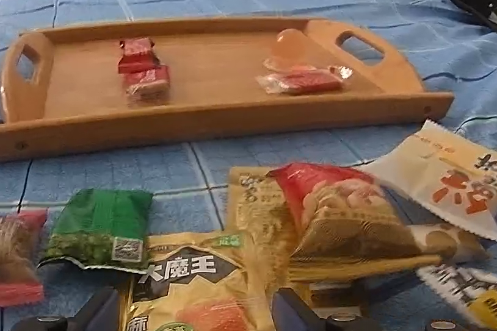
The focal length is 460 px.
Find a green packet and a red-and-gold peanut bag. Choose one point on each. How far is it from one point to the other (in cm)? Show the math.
Green packet: pixel (105, 228), depth ≈ 21.2 cm
Red-and-gold peanut bag: pixel (335, 223), depth ≈ 18.3 cm
Offset across the image ≈ 10.1 cm
Depth offset = 21.2 - 18.3 = 2.9 cm
Total distance = sqrt(offset across the image^2 + depth offset^2) = sqrt(10.1^2 + 2.9^2) = 10.5 cm
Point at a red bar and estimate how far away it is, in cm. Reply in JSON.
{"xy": [303, 83], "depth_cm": 37.8}
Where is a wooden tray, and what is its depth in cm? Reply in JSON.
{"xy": [212, 123], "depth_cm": 31.3}
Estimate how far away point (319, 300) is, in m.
0.185
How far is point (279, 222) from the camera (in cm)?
21.0
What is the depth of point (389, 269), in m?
0.173
